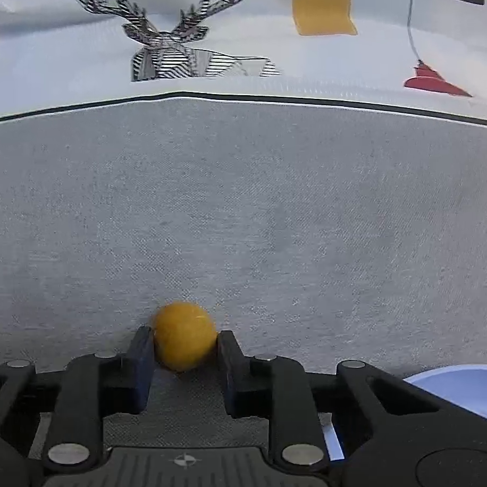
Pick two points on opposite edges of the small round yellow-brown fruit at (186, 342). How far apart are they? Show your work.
Real span ≈ 2.5 cm
Edges: (182, 301), (189, 369)
Apparent span = √((189 − 182)² + (369 − 301)²) = 68 px
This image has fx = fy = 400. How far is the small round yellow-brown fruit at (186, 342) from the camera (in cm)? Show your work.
Depth = focal length × real span / apparent span = 400 × 2.5 / 68 = 14.7 cm
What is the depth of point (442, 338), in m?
0.161
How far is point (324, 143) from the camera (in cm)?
24.2
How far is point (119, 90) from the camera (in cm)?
28.1
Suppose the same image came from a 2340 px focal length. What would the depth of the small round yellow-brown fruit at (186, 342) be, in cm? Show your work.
Depth = focal length × real span / apparent span = 2340 × 2.5 / 68 = 86.0 cm
